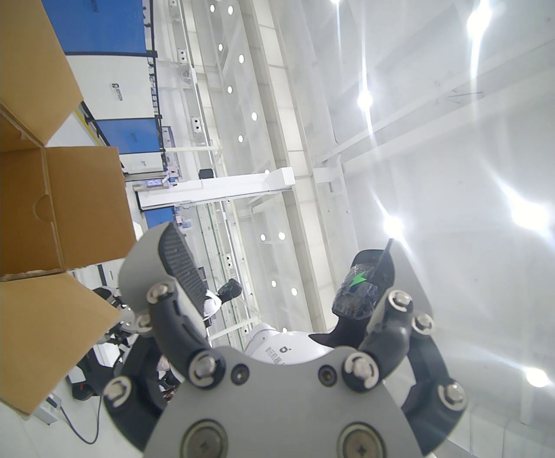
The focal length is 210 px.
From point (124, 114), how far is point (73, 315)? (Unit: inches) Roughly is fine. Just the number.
162

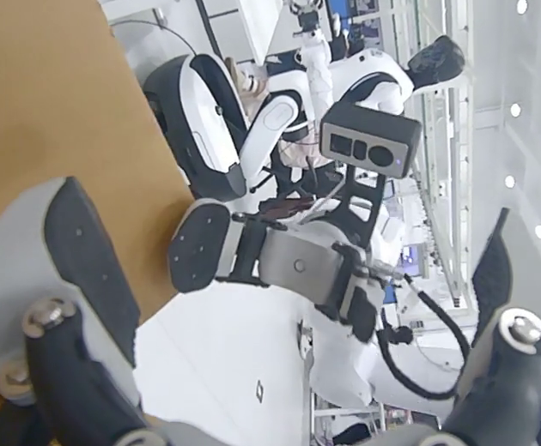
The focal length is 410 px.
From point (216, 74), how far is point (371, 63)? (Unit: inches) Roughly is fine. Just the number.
30

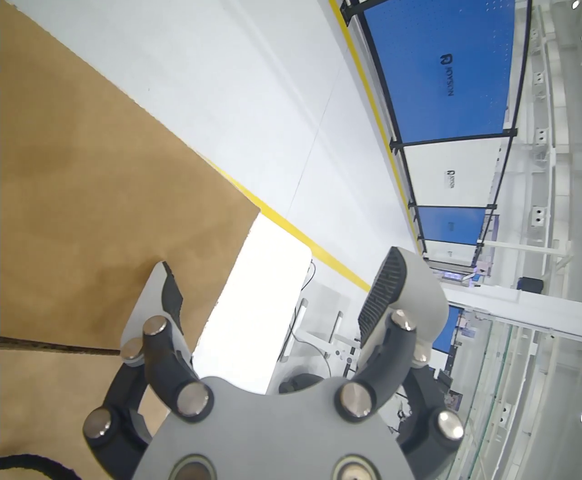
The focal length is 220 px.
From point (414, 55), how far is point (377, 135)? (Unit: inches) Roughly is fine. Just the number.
29

